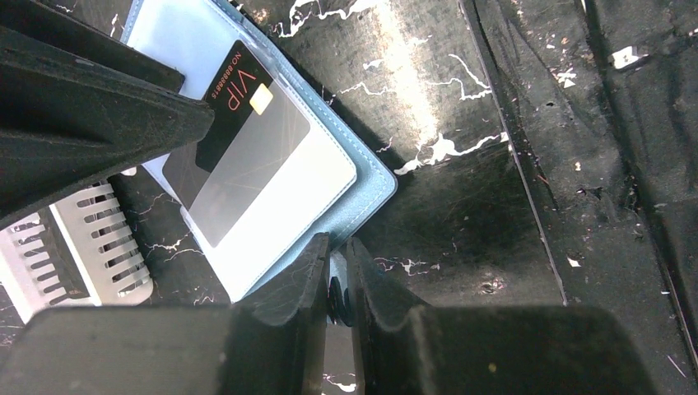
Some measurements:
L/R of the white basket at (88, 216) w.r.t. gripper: left
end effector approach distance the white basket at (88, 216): 0.042 meters
